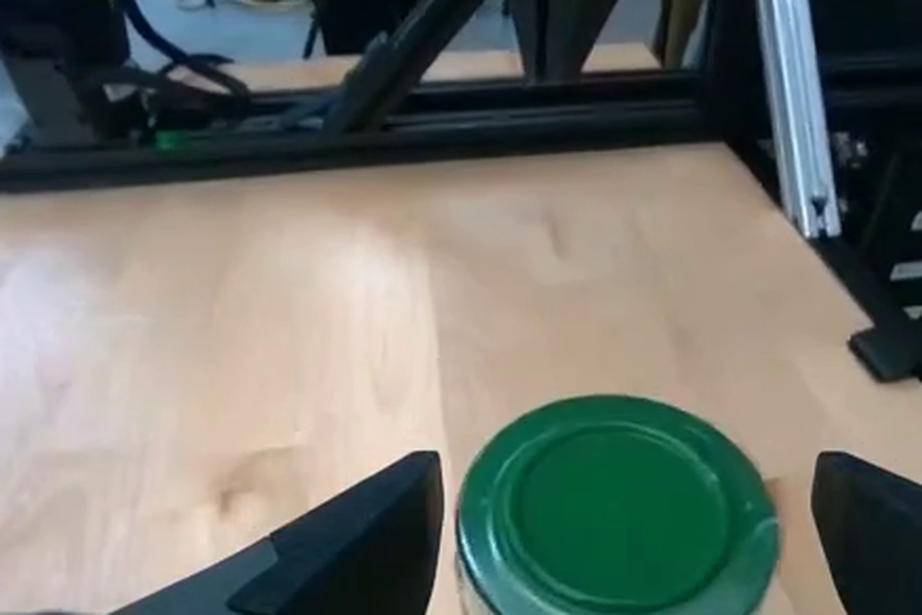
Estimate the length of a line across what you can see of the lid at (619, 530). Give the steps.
Physical span ≈ 4.3 cm
Edges: (459, 530), (777, 530)
Span in pixels = 777 − 459 = 318 px
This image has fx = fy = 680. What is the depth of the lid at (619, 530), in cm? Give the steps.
Distance from the camera = focal length × physical span ÷ span in pixels = 680 × 4.3 ÷ 318 = 9.2 cm
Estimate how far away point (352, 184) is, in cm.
37.5
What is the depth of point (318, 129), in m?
0.37
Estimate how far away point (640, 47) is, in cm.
53.3
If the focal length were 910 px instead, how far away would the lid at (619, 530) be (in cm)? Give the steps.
Distance from the camera = focal length × physical span ÷ span in pixels = 910 × 4.3 ÷ 318 = 12.3 cm
